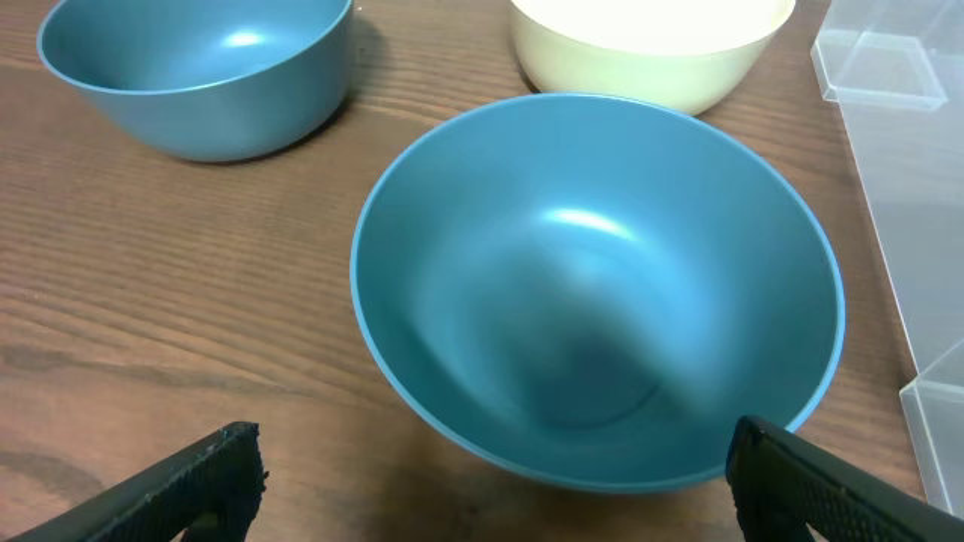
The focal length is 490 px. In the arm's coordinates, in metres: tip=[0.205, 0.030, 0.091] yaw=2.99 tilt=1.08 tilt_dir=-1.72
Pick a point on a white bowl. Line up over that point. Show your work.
White bowl: at (597, 60)
Spot straight below the gripper: (481, 525)
Error right in the picture ≈ 0.057 m
Error up in the picture ≈ 0.205 m
Picture right, in the arm's axes = (cos(yaw), sin(yaw)) = (cos(2.99), sin(2.99)) = (-0.989, 0.151)
Picture up, in the arm's axes = (-sin(yaw), cos(yaw)) = (-0.151, -0.989)
Move = error right × picture right + error up × picture up = 0.057 × (-0.989, 0.151) + 0.205 × (-0.151, -0.989) = (-0.087, -0.194) m
New position = tip + move = (0.205, 0.030) + (-0.087, -0.194) = (0.118, -0.164) m
Length of the move = √((-0.087)² + (-0.194)²) = 0.213 m
Already lined up (within 0.02 m)? 0.213 ≥ 0.02, so no
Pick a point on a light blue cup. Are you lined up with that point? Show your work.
Light blue cup: at (597, 291)
Spot straight below the gripper: (481, 525)
Error right in the picture ≈ 0.053 m
Error up in the picture ≈ 0.099 m
Picture right, in the arm's axes = (cos(yaw), sin(yaw)) = (cos(2.99), sin(2.99)) = (-0.989, 0.151)
Picture up, in the arm's axes = (-sin(yaw), cos(yaw)) = (-0.151, -0.989)
Move = error right × picture right + error up × picture up = 0.053 × (-0.989, 0.151) + 0.099 × (-0.151, -0.989) = (-0.067, -0.090) m
New position = tip + move = (0.205, 0.030) + (-0.067, -0.090) = (0.138, -0.060) m
Length of the move = √((-0.067)² + (-0.090)²) = 0.112 m
Lined up (within 0.02 m)? 0.112 ≥ 0.02, so no
